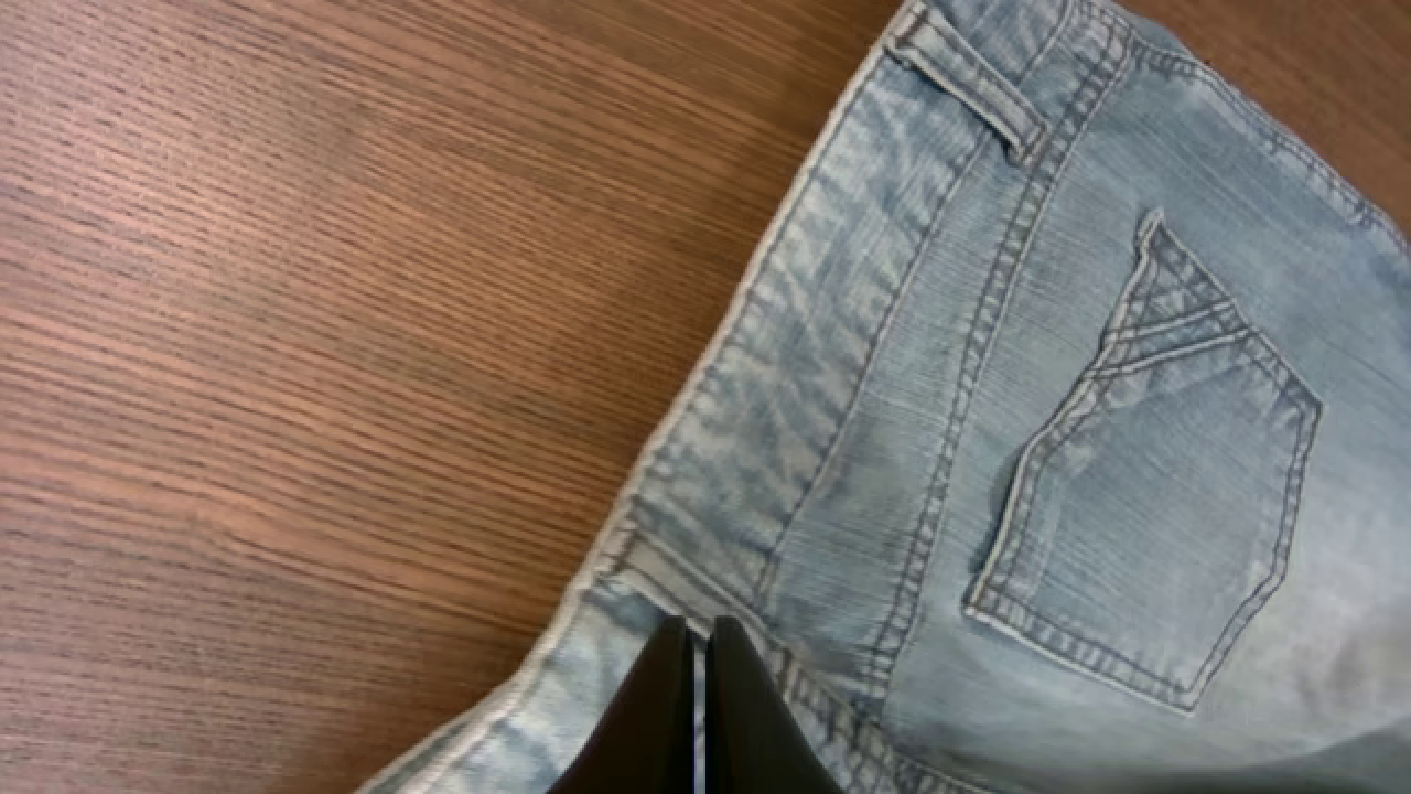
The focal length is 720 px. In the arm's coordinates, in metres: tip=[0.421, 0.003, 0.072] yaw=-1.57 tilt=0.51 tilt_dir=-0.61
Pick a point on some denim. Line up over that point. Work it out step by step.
Denim: pixel (1021, 475)
Where the gripper would land: (599, 521)
Error right in the image ≈ 0.126 m
Error up in the image ≈ 0.006 m
Image right, in the arm's axes = (cos(yaw), sin(yaw)) = (cos(-1.57), sin(-1.57)) = (0.001, -1.000)
Image up, in the arm's axes = (-sin(yaw), cos(yaw)) = (1.000, 0.001)
Move = error right × image right + error up × image up = 0.126 × (0.001, -1.000) + 0.006 × (1.000, 0.001) = (0.006, -0.126) m
Target = tip + move = (0.421, 0.003) + (0.006, -0.126) = (0.427, -0.123) m
Distance to move = √(0.006² + (-0.126)²) = 0.126 m
Already lined up (within 0.02 m)? 0.126 ≥ 0.02, so no
